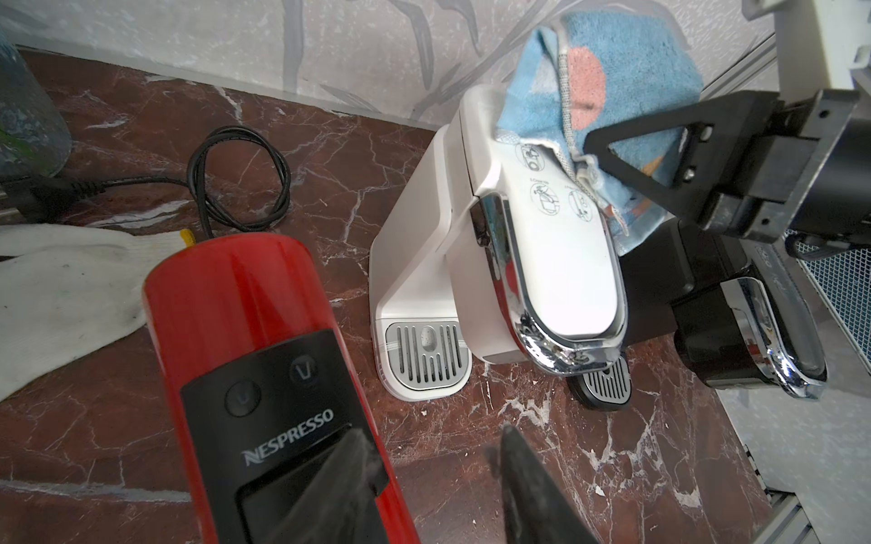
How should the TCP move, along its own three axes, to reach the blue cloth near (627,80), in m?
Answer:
right 0.122 metres, up 0.102 metres, forward 0.160 metres
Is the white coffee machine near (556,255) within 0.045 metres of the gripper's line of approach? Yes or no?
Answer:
no
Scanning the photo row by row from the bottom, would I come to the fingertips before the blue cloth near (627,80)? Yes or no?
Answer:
yes
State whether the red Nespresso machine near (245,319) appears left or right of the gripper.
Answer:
left
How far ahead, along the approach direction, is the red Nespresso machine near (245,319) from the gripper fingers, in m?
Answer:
0.046 metres
